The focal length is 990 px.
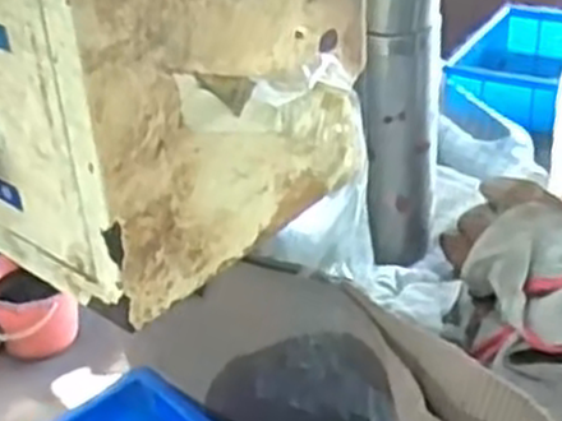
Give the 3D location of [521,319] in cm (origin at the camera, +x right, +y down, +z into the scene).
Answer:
(14.6, 6.6, 62.0)

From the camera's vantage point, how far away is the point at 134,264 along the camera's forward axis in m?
0.497

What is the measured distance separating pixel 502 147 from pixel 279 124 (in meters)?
0.377

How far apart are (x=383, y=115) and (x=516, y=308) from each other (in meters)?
0.164

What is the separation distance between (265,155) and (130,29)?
0.429 feet

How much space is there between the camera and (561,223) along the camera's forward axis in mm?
668

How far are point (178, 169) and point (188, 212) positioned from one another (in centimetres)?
2.8

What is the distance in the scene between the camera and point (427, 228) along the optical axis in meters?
0.770

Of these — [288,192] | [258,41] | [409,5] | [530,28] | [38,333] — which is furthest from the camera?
[38,333]

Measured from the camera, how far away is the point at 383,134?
2.316 ft

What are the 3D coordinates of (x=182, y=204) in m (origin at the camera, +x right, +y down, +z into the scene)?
(-0.051, -0.003, 0.505)

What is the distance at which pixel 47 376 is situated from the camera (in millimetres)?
2163

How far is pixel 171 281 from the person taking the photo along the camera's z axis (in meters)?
0.522

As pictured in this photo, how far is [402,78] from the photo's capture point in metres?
0.692

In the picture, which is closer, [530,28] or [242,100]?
[242,100]

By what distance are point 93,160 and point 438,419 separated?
255mm

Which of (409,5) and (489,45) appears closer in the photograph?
(409,5)

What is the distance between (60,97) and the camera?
446mm

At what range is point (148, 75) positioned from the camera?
45.8 centimetres

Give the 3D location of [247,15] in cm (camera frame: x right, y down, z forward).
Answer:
(-1.7, -9.7, 49.3)

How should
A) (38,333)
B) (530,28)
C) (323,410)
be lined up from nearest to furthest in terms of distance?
1. (323,410)
2. (530,28)
3. (38,333)

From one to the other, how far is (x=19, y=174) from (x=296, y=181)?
15.9 cm

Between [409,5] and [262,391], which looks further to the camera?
[262,391]
